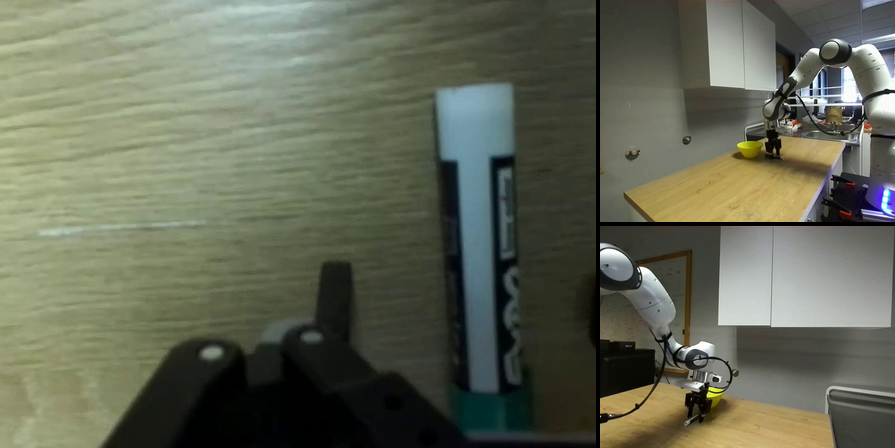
<question>Depth estimate for the marker at pixel (x=480, y=249), please. Use centimeters. A rough figure will do.</question>
<answer>~16 centimeters</answer>
<question>What distance is point (x=98, y=291) from the camera at (centimeters)? A rough figure will do.</question>
<answer>~18 centimeters</answer>
<question>I'd like the distance from the camera to point (x=423, y=368). Use centimeters. A rough figure will do.</question>
<answer>~18 centimeters</answer>
